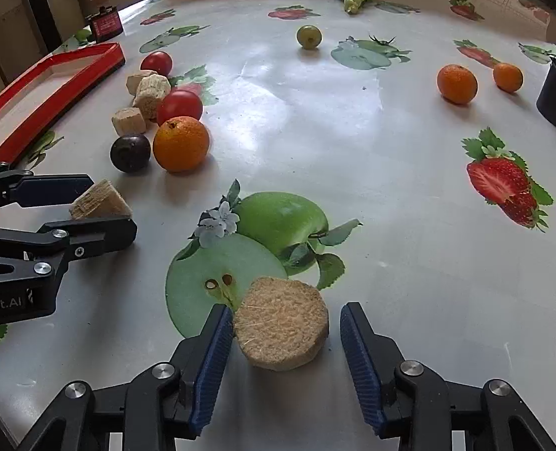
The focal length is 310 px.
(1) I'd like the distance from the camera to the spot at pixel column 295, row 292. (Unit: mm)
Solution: Roughly 107 mm from the viewpoint.
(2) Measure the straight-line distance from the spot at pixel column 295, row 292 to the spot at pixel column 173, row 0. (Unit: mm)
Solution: Around 723 mm.
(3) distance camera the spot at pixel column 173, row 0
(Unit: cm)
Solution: I'd say 52.9 cm.
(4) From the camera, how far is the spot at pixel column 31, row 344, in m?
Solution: It's about 0.122 m away.
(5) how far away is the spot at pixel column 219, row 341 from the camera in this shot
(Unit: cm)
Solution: Roughly 9.4 cm from the viewpoint.
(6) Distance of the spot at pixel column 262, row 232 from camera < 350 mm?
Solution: Yes.
